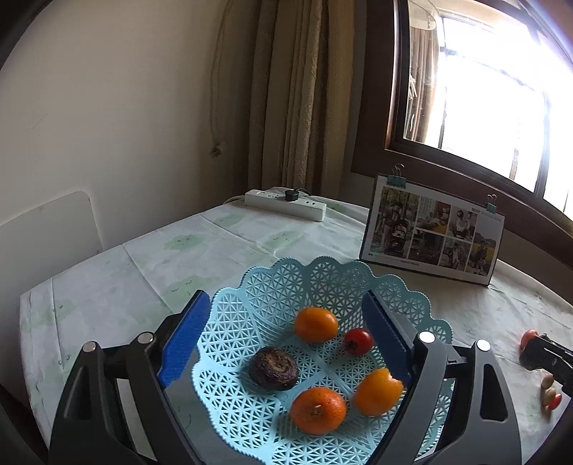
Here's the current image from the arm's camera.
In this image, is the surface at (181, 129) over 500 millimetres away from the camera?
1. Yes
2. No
1. Yes
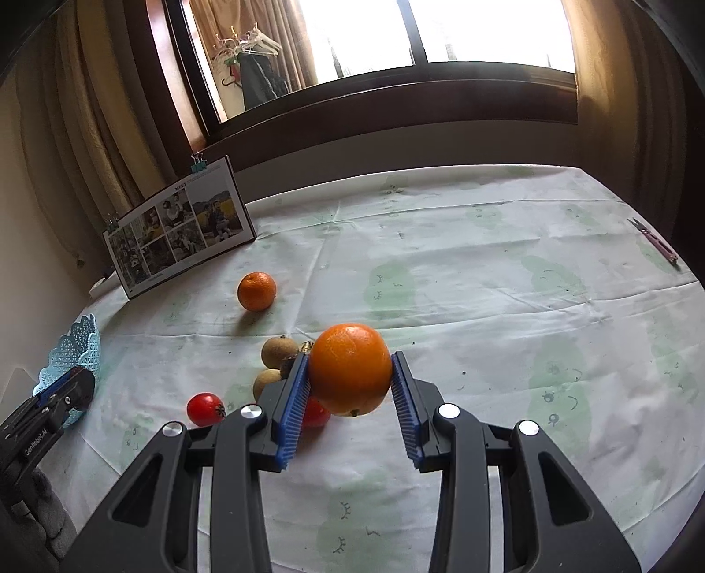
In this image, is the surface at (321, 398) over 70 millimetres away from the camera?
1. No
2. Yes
2. Yes
